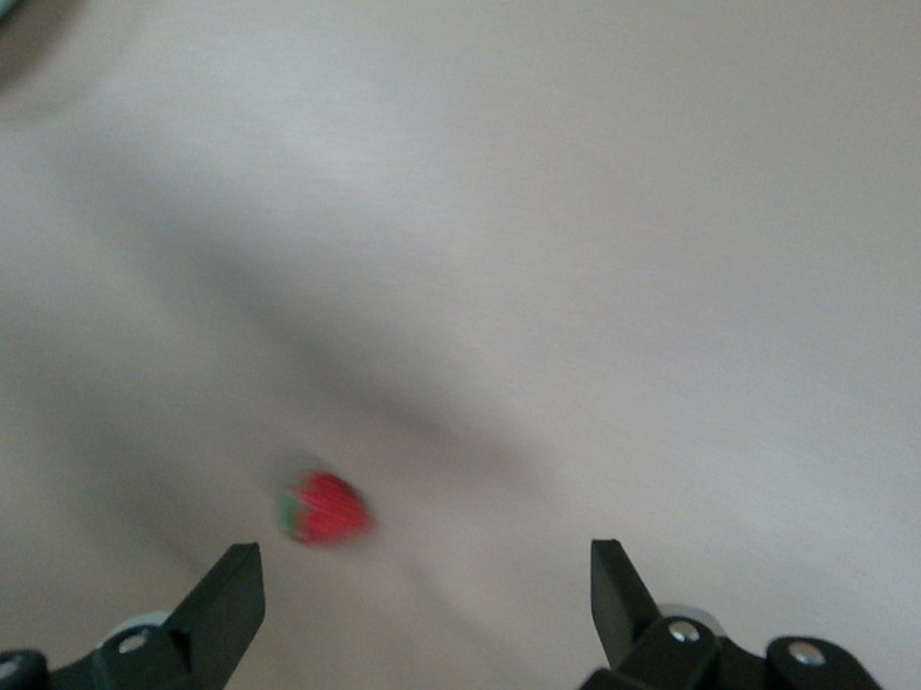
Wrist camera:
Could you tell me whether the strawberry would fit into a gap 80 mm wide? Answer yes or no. Yes
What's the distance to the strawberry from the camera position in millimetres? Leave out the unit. 236
